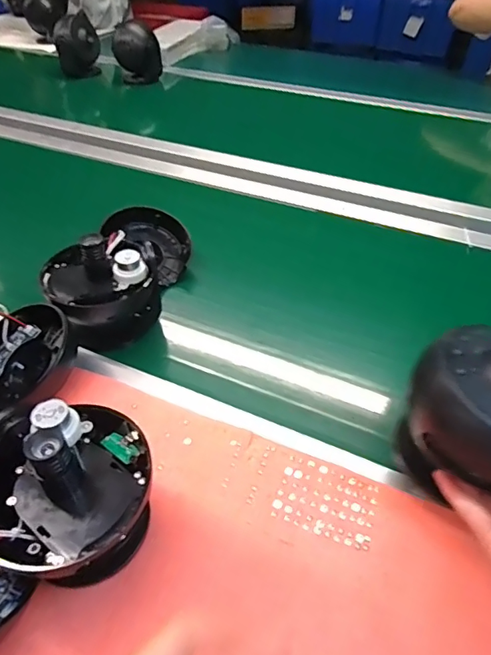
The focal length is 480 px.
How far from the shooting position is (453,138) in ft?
4.448

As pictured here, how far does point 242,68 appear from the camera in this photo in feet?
4.824

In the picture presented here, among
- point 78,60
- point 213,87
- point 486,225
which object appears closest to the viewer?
point 486,225

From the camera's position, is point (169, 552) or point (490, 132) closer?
point (169, 552)

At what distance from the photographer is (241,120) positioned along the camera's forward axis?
1.399 meters

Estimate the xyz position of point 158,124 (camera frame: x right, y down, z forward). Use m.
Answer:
(-0.240, -0.560, 1.321)

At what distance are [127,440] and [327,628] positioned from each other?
0.619ft

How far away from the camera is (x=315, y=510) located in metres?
0.380

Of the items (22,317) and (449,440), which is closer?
(449,440)

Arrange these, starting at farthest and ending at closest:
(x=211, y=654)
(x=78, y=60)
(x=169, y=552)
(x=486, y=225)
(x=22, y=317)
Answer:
(x=78, y=60), (x=486, y=225), (x=22, y=317), (x=169, y=552), (x=211, y=654)

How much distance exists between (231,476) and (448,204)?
700 mm

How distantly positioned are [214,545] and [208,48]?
145.3cm

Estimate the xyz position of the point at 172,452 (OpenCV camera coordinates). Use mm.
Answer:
(-64, 109, 418)

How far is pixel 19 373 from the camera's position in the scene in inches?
18.79

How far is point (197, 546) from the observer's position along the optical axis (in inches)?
14.03

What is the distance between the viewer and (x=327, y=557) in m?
0.353

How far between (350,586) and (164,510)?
14.8 cm

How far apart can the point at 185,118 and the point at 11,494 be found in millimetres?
1248

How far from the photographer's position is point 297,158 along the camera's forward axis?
58.83 inches

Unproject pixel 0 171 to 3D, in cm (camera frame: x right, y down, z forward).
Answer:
(-63.8, -40.6, 124.3)

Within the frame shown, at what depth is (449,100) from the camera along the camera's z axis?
1408 mm

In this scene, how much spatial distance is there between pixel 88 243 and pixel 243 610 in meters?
0.352
